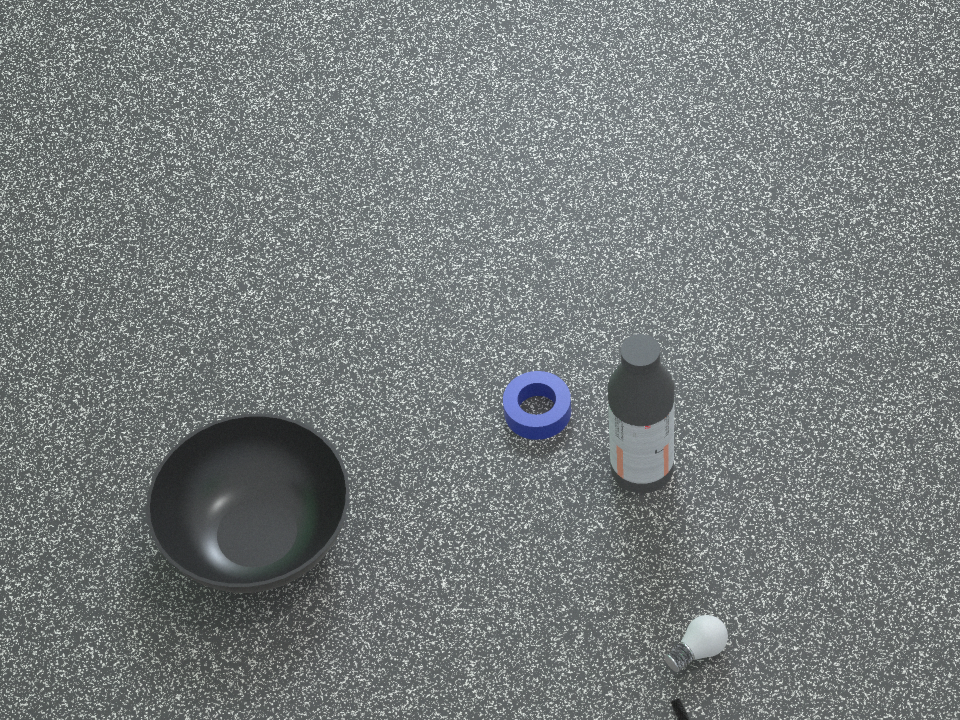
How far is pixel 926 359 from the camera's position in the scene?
2.023 meters

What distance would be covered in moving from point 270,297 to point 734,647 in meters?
0.521

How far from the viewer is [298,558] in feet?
6.369

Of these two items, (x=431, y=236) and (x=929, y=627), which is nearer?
(x=929, y=627)

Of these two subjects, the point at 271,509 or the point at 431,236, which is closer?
the point at 271,509

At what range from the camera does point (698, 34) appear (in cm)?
225.1

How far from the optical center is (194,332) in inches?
82.16

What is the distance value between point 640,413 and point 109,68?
0.695 m

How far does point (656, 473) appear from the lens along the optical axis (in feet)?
6.377

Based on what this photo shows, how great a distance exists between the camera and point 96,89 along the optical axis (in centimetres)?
225.8

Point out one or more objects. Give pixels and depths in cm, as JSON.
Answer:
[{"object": "bulb", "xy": [698, 642], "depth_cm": 185.2}]

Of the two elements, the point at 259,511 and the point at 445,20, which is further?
the point at 445,20

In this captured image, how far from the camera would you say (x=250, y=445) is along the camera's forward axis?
6.493 feet

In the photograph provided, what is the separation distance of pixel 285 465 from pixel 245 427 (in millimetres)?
45

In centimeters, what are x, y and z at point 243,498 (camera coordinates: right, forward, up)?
(-19.3, 198.0, -11.3)

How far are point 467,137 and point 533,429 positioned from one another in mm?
336

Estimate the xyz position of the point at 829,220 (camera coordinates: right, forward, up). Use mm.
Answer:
(305, 2114, 122)

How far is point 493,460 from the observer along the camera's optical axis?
1992 millimetres
